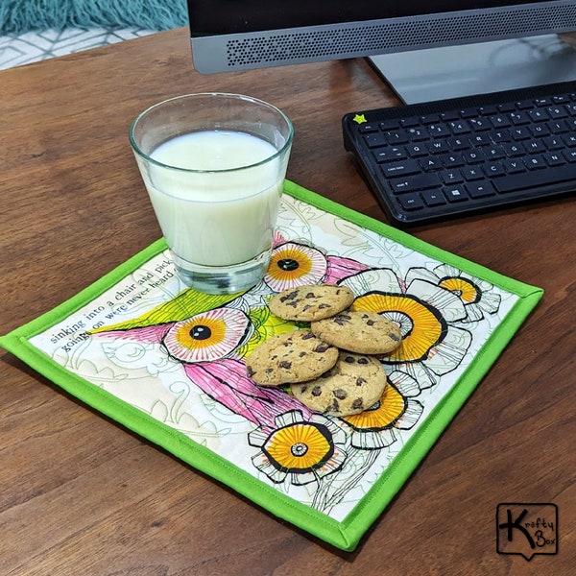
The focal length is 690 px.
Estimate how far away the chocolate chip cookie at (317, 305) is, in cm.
49.7
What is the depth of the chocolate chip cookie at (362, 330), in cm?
46.6
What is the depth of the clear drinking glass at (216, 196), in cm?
52.6
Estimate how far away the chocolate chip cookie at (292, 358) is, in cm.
45.1
